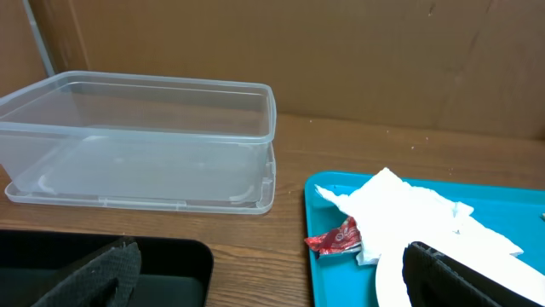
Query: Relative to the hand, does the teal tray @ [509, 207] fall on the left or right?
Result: Right
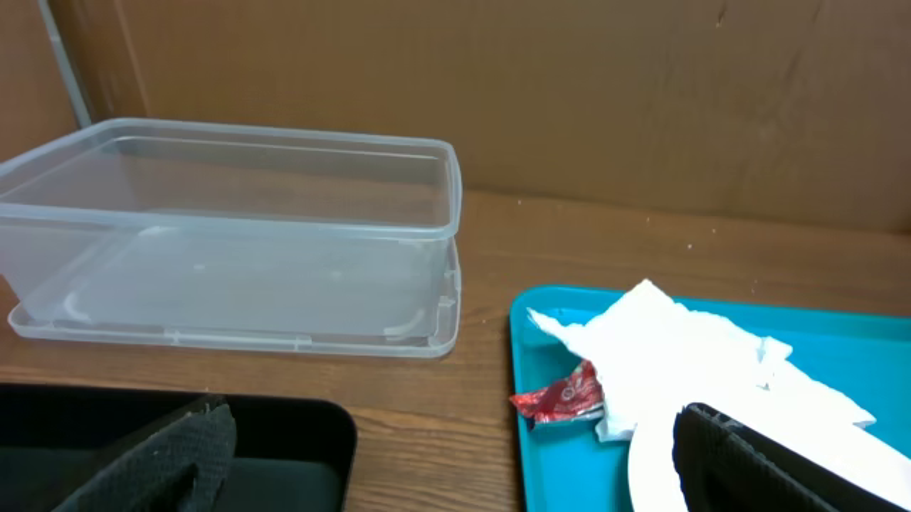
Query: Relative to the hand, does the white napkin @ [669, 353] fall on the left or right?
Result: Right
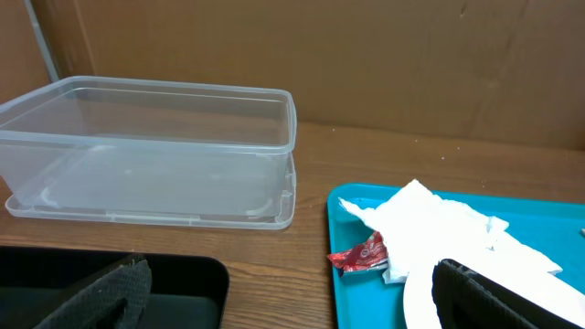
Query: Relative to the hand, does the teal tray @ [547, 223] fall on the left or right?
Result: Right
